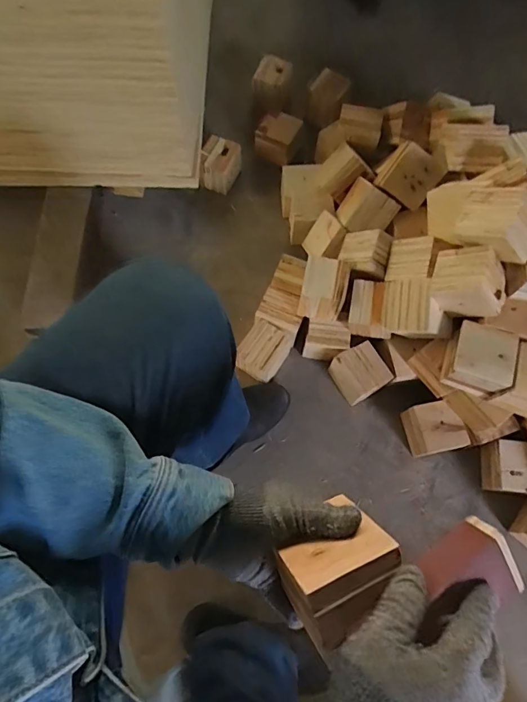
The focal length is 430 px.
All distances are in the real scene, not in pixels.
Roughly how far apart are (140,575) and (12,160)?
0.915 m

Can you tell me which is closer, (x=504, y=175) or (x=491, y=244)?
(x=491, y=244)

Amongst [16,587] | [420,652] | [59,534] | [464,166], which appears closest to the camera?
[16,587]

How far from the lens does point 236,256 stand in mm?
1136

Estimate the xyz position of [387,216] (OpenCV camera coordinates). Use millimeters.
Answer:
(267, -291, 929)

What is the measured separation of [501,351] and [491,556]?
1.542ft

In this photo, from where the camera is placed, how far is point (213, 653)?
0.633 meters

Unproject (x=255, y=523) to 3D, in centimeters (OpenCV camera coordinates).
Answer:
(-0.7, 15.2, 38.0)

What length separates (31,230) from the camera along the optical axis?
1016 mm

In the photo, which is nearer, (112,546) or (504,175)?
(112,546)

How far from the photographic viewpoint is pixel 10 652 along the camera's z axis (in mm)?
210

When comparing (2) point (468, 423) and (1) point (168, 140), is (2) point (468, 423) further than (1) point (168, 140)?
No

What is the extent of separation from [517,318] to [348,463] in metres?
0.422

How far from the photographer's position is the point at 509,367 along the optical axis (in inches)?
28.18

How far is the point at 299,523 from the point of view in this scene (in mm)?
382

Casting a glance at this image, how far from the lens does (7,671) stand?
0.667 ft

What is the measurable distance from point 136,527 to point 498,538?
297mm

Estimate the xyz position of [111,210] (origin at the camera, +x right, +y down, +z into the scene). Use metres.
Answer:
(-0.400, -0.369, 1.130)

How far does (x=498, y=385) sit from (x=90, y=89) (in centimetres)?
93.0

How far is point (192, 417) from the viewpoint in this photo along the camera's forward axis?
0.516m

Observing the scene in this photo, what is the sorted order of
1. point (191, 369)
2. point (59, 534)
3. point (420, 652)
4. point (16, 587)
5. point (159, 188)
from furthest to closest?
point (159, 188) > point (191, 369) > point (59, 534) > point (420, 652) > point (16, 587)

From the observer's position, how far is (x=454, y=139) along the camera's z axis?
867 millimetres

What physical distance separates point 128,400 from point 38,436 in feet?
0.289
